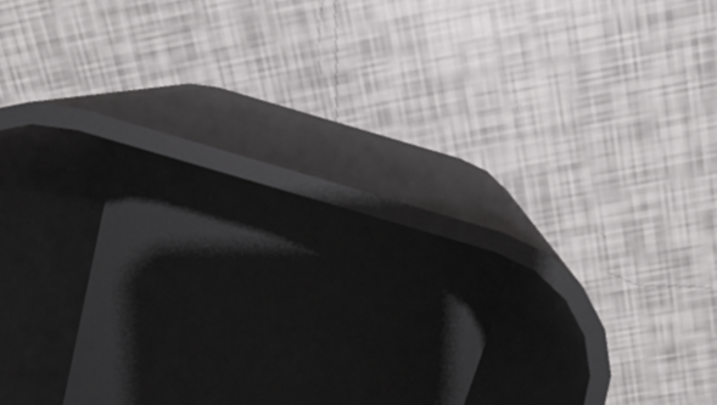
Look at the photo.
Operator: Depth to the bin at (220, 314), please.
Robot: 7.8 inches
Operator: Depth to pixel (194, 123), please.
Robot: 4.9 inches
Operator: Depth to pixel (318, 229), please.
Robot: 7.5 inches
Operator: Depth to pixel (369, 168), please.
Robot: 5.1 inches
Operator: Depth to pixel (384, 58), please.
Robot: 7.2 inches
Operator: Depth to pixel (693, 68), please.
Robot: 7.0 inches
